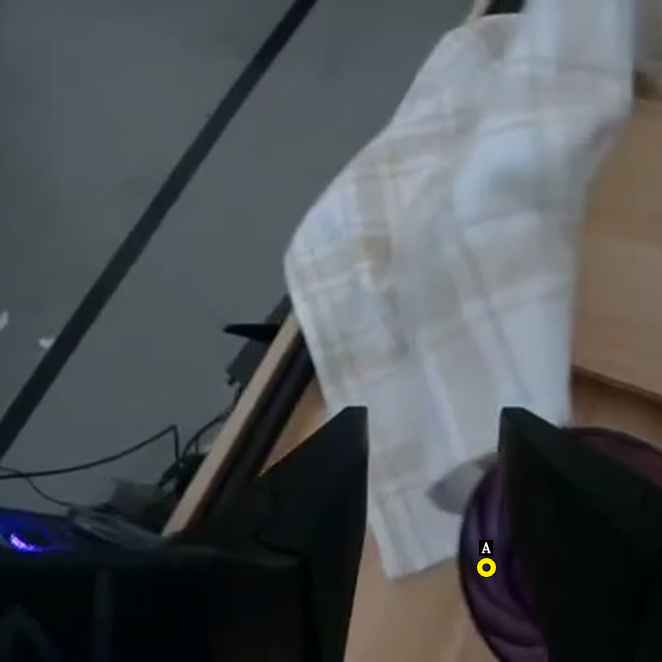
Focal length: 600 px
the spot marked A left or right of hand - Right.
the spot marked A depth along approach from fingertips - 6.6 cm.
